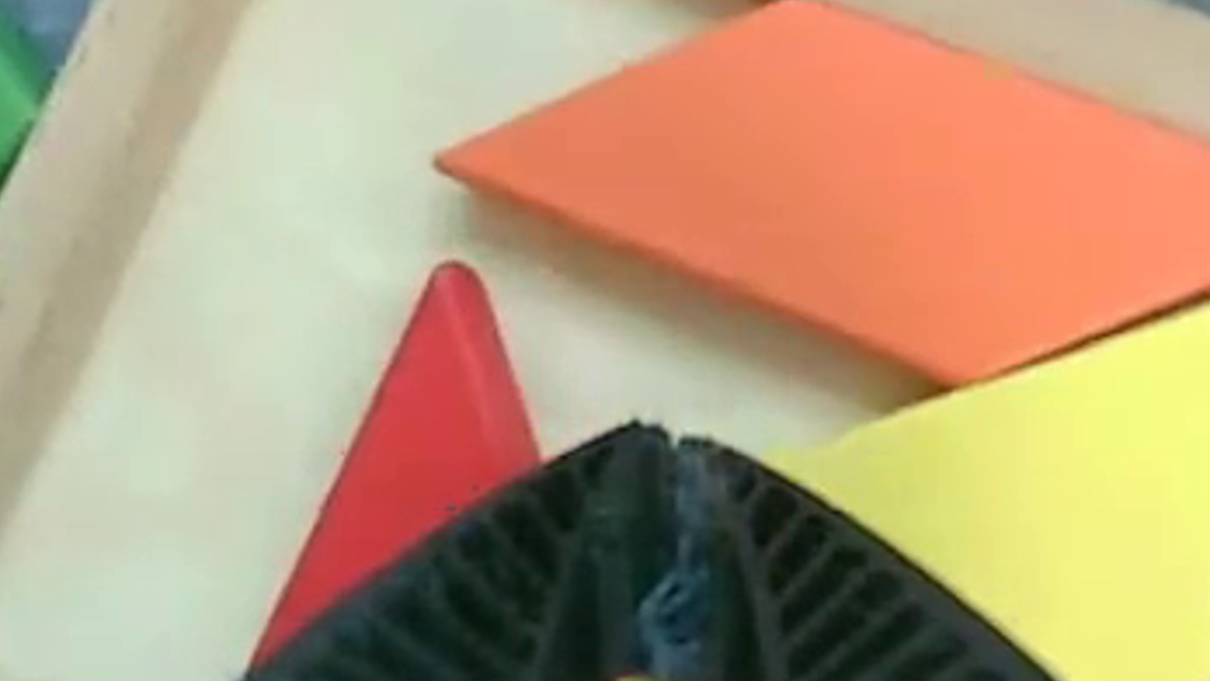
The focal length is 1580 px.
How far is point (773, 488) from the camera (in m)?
0.118
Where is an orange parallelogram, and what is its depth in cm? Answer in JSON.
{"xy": [909, 192], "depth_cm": 14.3}
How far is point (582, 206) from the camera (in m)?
0.148
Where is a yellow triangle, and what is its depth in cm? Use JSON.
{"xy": [1152, 491], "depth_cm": 13.5}
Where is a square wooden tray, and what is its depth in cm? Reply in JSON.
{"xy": [71, 213], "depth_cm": 16.0}
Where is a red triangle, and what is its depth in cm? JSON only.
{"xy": [432, 456], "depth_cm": 14.4}
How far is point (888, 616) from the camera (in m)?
0.102
